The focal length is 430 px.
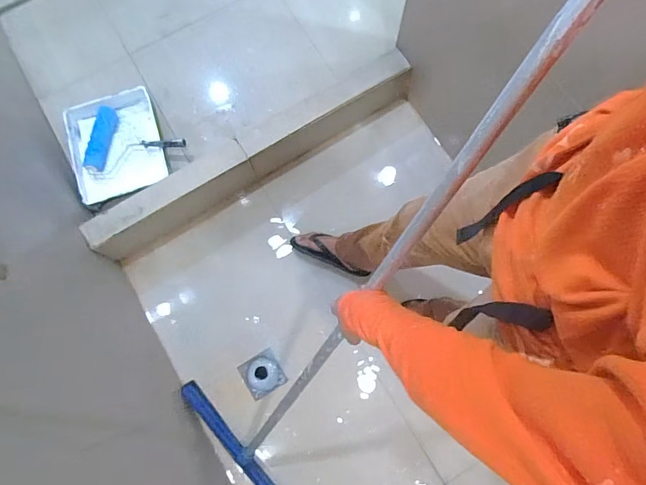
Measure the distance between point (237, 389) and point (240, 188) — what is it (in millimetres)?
620

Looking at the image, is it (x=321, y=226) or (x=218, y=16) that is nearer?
(x=321, y=226)

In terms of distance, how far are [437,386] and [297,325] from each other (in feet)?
3.240

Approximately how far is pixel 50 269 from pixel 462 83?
134.5 centimetres

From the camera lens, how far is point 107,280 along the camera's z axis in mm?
1284

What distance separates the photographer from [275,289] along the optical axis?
1.370 meters

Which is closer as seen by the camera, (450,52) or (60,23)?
(450,52)

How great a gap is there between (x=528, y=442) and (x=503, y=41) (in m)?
1.376

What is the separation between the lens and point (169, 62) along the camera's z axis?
152.6 centimetres

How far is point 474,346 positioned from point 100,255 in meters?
1.176

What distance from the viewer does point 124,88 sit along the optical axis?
1.469 m

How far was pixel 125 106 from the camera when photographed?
1.446 meters

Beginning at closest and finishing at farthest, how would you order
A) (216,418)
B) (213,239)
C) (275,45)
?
(216,418) → (213,239) → (275,45)

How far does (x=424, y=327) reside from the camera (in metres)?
0.482

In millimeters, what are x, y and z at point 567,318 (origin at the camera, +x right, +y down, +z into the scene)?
(202, 62, 357)

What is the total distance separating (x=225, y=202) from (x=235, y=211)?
44 millimetres

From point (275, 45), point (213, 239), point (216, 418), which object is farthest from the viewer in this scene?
point (275, 45)

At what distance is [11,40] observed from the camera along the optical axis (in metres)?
1.475

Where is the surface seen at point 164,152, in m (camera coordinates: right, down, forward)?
(-0.517, -0.291, 1.402)

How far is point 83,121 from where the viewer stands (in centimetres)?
144.9

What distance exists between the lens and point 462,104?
1404 mm

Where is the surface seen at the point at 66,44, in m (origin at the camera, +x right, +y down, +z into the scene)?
(-0.906, -0.699, 1.523)
